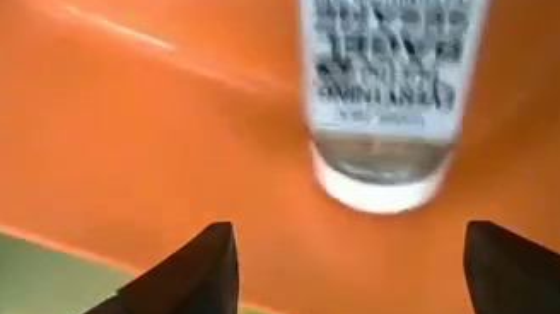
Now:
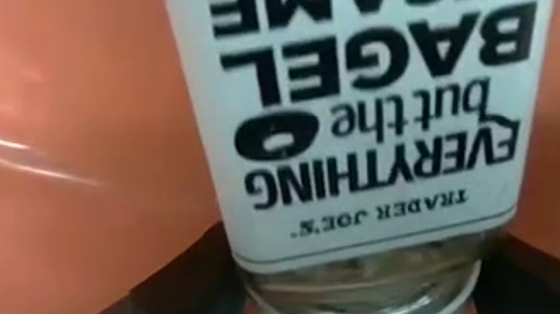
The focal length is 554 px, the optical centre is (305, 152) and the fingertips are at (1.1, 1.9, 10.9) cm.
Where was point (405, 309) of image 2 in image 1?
[392, 175]
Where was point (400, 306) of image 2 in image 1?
[389, 173]
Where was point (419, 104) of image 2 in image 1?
[403, 69]
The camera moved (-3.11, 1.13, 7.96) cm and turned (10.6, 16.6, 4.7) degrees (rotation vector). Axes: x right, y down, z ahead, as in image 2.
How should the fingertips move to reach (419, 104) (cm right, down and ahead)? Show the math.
Match in image 1: (403, 69)
Lens distortion: small
Corrected for the turn = (403, 69) rotated by (-10.6, -16.6, -4.7) degrees = (238, 172)
Parallax in x = 238 - 419 = -181 px
Pixels from centre = 238 - 305 = -67 px
Depth = (focal length * move right - pixels from centre * move ahead) / parallax = (554 * (-3.11) - (-67) * 7.96) / (-181) = (-1722.94 - (-533.32)) / (-181) = -1189.62 / (-181) = 6.6 cm
Right of the camera = (x - centre x) * depth / focal length = (419 - 305) * 6.6 / 554 = 1.4 cm
Down from the camera = (y - centre y) * depth / focal length = (104 - 152) * 6.6 / 554 = -0.6 cm
From the fingertips = (right, down, depth) - fingertips = (1.4, -0.6, 6.6) - (1.1, 1.9, 10.9) = (0.3, -2.5, -4.3) cm
Between the fingers? no
